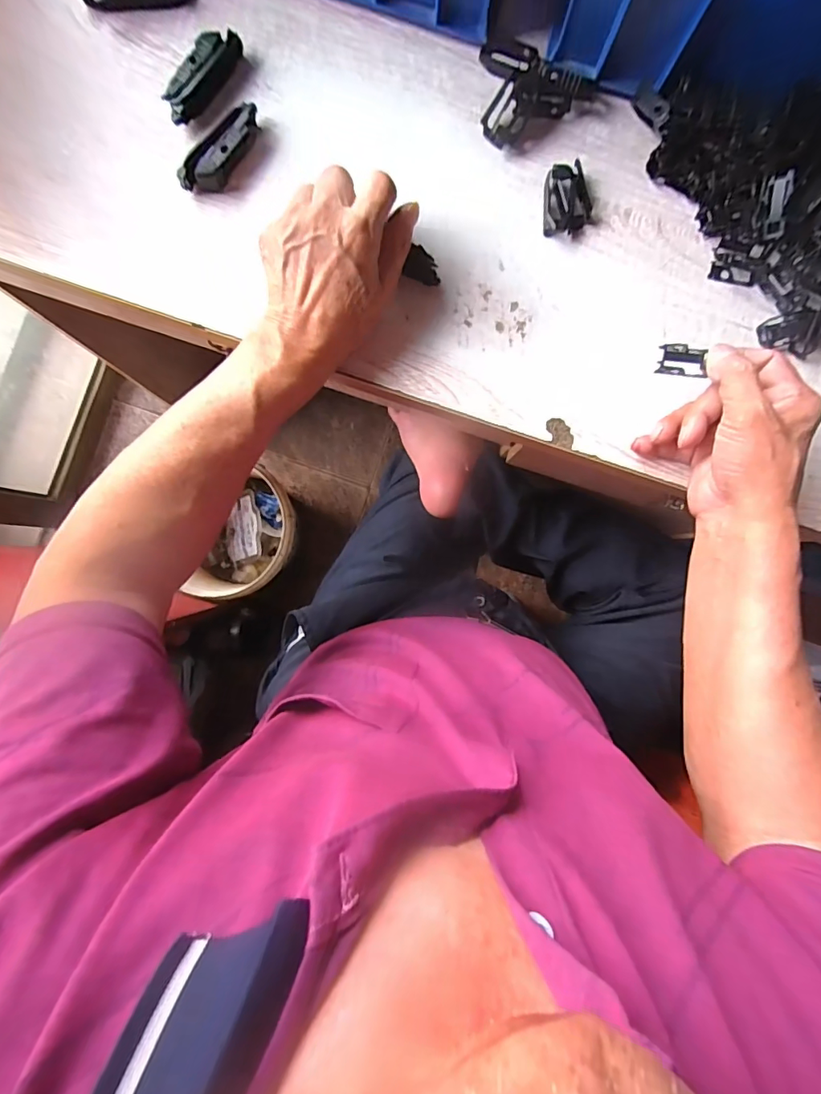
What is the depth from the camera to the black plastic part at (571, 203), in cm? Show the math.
Edge pixels: (575, 159), (575, 235)
Physical span across the view ~ 6.0 cm
Apparent span = 235 - 159 = 76 px
Focal length ~ 490 px
Depth = focal length * physical span / apparent span = 490 * 6.0 / 76 = 38.7 cm
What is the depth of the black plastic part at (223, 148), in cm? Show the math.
Edge pixels: (251, 103), (193, 192)
Physical span across the view ~ 8.0 cm
Apparent span = sqrt((251 - 193)**2 + (192 - 103)**2) = 106 px
Depth = focal length * physical span / apparent span = 490 * 8.0 / 106 = 37.0 cm
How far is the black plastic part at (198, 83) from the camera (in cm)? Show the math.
Edge pixels: (233, 31), (173, 123)
Physical span across the view ~ 8.2 cm
Apparent span = sqrt((233 - 173)**2 + (123 - 31)**2) = 110 px
Depth = focal length * physical span / apparent span = 490 * 8.2 / 110 = 36.5 cm
